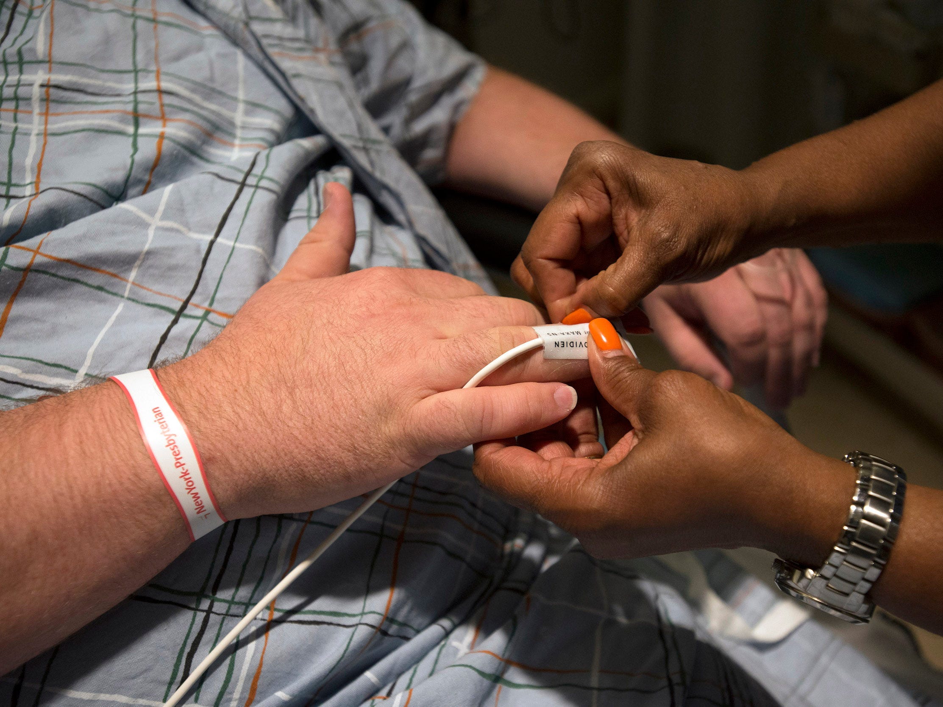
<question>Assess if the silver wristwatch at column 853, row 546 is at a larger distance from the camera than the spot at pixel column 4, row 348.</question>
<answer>no</answer>
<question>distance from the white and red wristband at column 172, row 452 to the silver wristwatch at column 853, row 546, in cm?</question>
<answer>26.9 centimetres</answer>
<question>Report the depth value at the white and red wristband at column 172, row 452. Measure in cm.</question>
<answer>31.2 centimetres</answer>
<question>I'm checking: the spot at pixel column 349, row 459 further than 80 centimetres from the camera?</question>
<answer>no</answer>
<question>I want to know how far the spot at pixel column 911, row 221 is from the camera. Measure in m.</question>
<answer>0.417 metres</answer>
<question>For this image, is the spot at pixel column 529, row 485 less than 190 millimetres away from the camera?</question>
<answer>no</answer>
